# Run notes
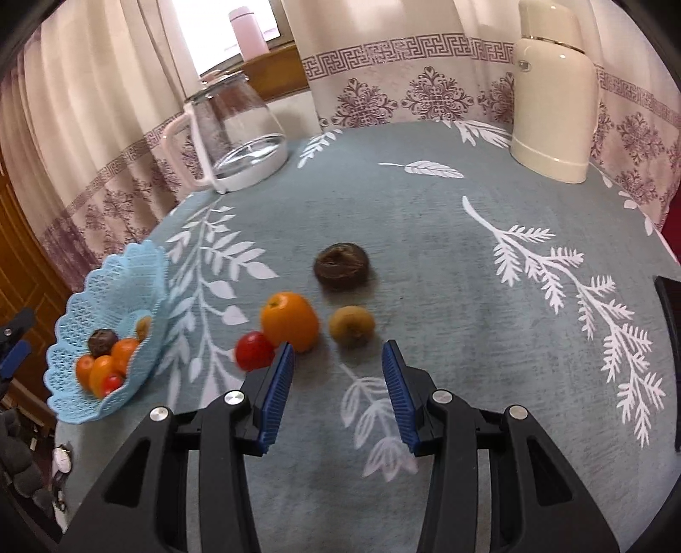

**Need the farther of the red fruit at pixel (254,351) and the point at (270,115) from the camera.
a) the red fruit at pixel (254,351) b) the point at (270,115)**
b)

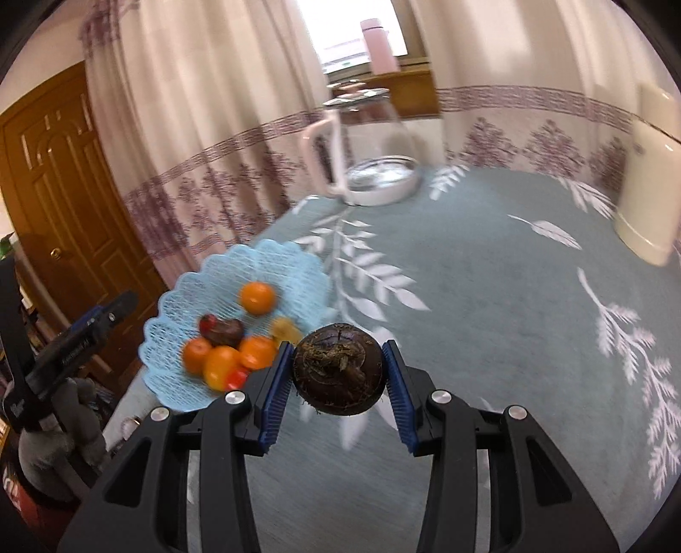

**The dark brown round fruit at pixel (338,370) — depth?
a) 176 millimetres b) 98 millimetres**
b)

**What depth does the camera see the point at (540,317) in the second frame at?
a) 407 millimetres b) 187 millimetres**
b)

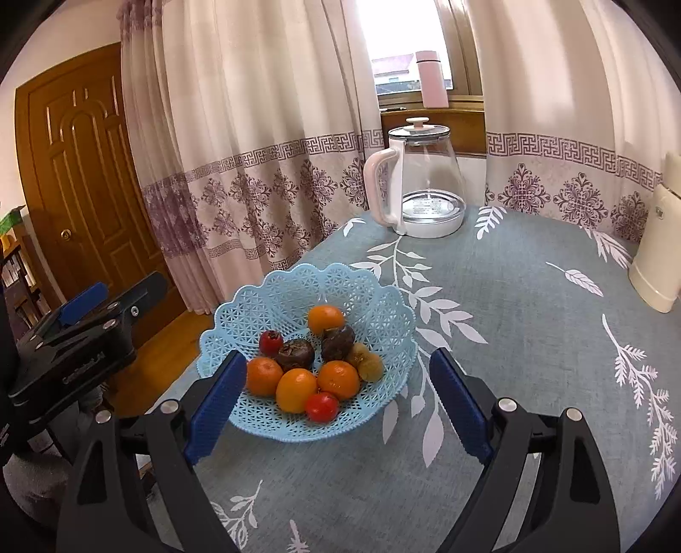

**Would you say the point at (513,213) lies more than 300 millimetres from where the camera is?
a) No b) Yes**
b)

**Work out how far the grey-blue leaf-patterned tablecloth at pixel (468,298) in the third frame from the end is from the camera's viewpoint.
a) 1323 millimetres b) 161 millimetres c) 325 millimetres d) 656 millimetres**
b)

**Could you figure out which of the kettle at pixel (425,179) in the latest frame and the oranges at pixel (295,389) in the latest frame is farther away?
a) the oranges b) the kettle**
b)

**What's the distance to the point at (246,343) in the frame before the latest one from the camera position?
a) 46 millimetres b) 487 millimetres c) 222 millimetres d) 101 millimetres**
c)

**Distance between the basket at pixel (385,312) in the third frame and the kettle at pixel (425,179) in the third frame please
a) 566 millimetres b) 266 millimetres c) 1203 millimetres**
b)

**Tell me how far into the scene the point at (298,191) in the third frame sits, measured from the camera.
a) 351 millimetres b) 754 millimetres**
b)

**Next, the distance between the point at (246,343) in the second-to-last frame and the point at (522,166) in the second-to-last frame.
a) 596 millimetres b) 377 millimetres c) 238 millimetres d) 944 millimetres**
a)

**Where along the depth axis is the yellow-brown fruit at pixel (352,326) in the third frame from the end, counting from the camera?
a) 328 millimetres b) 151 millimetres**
b)

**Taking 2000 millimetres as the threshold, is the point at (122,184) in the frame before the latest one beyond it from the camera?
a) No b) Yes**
a)

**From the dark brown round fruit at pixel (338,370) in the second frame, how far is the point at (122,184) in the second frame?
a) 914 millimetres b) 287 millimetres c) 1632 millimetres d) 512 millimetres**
c)

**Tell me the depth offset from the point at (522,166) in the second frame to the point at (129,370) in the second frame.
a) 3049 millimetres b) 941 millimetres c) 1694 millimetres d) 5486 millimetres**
b)

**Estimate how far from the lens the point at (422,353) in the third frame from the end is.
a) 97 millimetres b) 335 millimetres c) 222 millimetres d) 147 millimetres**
d)

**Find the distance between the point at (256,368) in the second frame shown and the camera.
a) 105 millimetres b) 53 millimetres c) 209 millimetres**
c)

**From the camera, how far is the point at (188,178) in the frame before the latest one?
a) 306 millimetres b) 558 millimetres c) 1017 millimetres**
c)

